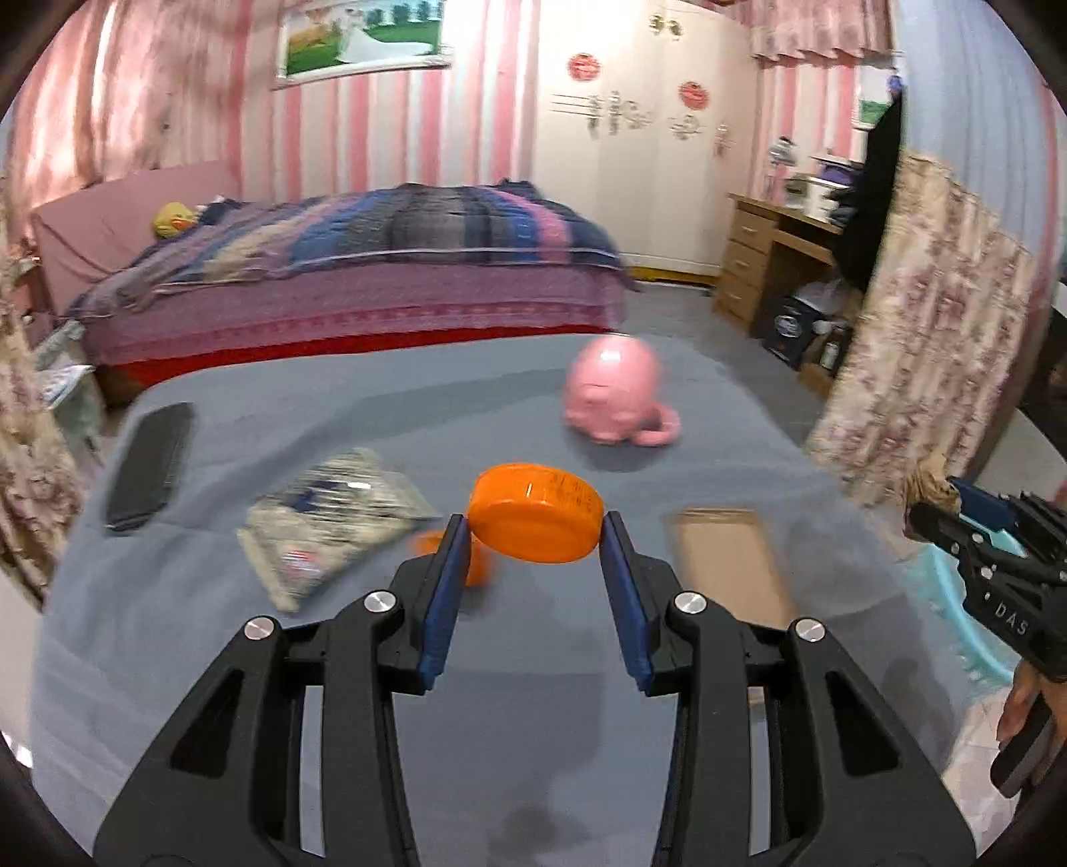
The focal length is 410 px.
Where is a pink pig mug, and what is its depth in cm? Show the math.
Position in the image: (613, 381)
Edge pixels: (622, 335), (622, 441)
Size in the image = 441 - 335 = 106 px
True size ~ 9.1 cm
Distance from the camera = focal length * true size / size in the image = 410 * 9.1 / 106 = 35.2 cm
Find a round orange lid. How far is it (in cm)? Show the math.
Position in the image: (531, 513)
Edge pixels: (470, 500), (600, 526)
Size in the image = sqrt((600 - 470)**2 + (526 - 500)**2) = 133 px
True size ~ 3.6 cm
Distance from the camera = focal length * true size / size in the image = 410 * 3.6 / 133 = 11.1 cm
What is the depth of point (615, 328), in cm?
121.8
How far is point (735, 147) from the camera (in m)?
2.127
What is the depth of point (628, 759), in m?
0.147
